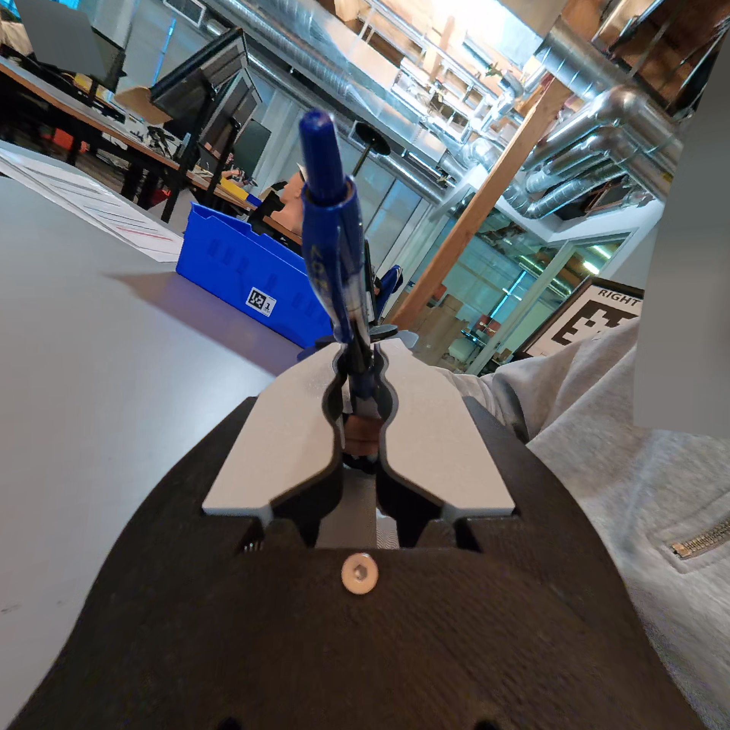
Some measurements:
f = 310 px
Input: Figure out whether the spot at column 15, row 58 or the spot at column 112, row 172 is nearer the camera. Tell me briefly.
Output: Pretty sure it's the spot at column 15, row 58.
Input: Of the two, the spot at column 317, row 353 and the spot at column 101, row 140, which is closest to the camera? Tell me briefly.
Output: It's the spot at column 317, row 353.
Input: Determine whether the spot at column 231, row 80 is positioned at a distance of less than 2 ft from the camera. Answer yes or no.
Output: No.
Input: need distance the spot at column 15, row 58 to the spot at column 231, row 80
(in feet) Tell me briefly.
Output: Roughly 7.4 ft.
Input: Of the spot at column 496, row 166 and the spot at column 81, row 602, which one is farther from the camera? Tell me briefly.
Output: Looks like the spot at column 496, row 166.
